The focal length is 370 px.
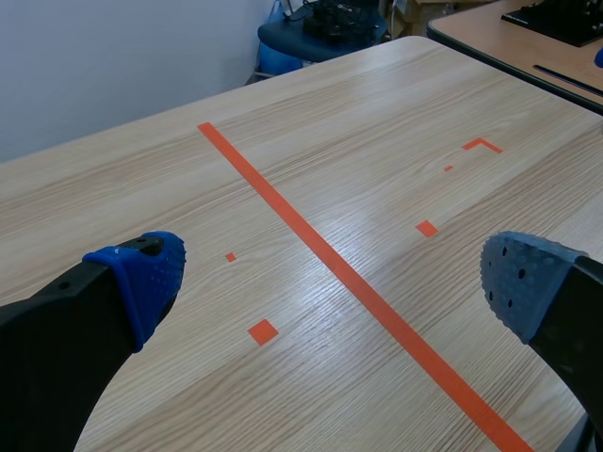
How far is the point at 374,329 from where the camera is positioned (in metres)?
0.331

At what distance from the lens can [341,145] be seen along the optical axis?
0.510 meters

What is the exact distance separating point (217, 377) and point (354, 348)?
0.117m

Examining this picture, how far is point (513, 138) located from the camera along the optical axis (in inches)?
21.14

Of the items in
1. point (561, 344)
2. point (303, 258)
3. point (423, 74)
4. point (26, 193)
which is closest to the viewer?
point (561, 344)

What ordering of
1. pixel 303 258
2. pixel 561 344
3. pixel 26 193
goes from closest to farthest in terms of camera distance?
pixel 561 344 < pixel 303 258 < pixel 26 193

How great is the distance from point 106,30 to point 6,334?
44.35 inches

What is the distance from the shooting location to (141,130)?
0.515 meters

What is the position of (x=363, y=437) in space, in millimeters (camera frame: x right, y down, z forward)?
(44, 152, 274)

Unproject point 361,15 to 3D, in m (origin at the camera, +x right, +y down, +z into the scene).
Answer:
(0.233, -0.900, 1.512)

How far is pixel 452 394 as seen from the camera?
296 millimetres

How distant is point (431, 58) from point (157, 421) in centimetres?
72.8

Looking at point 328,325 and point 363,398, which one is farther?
point 328,325

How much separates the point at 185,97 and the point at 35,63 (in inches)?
24.34

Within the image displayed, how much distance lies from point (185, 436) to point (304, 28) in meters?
1.625

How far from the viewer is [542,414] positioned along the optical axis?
0.945 feet

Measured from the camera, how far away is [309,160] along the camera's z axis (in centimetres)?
48.5

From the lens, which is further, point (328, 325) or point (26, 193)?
point (26, 193)

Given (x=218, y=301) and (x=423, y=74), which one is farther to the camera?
(x=423, y=74)

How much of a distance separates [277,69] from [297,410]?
6.491ft

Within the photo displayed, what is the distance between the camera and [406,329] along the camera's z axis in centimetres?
33.2

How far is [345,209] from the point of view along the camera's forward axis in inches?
16.85

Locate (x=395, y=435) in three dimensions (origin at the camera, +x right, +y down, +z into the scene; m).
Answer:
(0.068, 0.151, 0.275)
